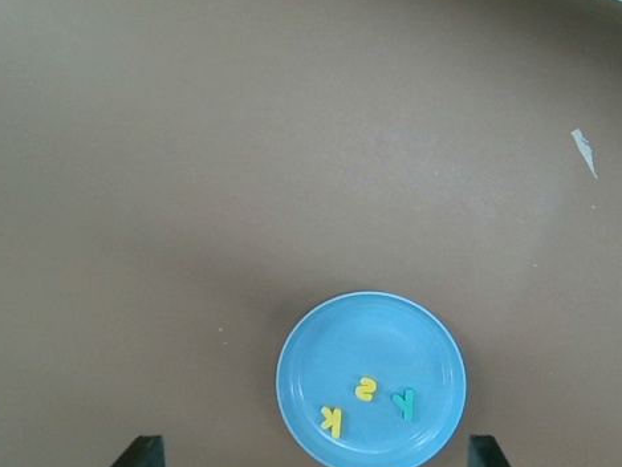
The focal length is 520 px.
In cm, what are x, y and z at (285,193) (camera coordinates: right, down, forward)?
(-2.6, -4.3, 55.6)

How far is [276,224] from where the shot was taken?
0.558m

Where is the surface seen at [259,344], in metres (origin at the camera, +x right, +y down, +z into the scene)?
(-0.056, 0.121, 0.564)

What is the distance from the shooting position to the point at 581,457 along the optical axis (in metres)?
0.517

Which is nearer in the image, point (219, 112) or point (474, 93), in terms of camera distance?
point (474, 93)

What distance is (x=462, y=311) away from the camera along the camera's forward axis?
533 millimetres

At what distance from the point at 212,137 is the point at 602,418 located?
51.3cm

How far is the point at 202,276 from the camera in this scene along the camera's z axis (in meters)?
0.572

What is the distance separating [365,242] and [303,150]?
0.117m

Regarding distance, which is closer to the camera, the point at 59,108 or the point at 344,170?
the point at 344,170

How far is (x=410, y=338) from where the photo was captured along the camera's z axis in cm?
53.5

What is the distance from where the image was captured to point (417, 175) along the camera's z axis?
53.6 cm

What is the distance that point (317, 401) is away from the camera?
1.803 ft

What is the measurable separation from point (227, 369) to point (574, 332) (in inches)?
14.80

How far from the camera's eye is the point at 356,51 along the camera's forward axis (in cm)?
54.1

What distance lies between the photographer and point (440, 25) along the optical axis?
0.528m

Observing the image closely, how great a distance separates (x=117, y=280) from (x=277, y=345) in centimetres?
19.3

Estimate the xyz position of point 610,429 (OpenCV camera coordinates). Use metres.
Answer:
(0.318, 0.208, 0.513)

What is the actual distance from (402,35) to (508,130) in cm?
14.8

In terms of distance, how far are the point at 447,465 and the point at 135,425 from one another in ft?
1.149
